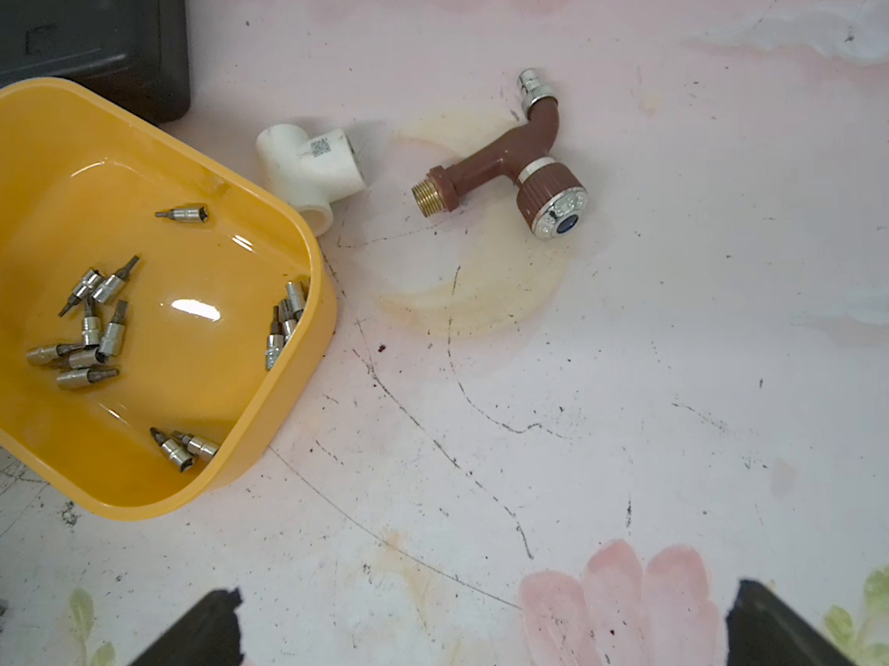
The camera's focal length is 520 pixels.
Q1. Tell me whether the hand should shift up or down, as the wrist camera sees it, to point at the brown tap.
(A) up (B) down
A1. (A)

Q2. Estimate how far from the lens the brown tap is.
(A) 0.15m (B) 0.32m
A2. (B)

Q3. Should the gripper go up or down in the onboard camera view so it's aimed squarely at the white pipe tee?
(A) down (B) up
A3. (B)

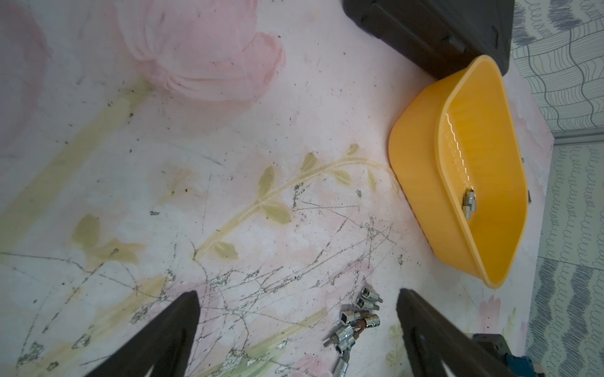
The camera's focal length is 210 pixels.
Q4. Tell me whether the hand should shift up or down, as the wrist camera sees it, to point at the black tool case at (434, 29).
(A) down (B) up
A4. (B)

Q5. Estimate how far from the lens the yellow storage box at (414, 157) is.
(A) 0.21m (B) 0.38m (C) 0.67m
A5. (A)

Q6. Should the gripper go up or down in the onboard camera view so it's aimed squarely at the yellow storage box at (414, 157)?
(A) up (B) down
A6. (A)

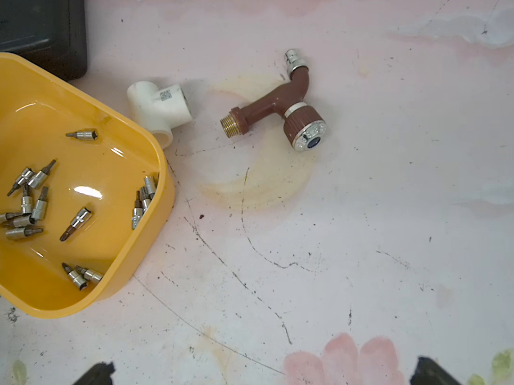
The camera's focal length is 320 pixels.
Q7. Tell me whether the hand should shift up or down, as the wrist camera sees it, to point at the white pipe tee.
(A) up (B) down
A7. (A)

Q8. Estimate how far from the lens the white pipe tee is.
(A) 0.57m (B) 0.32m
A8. (B)

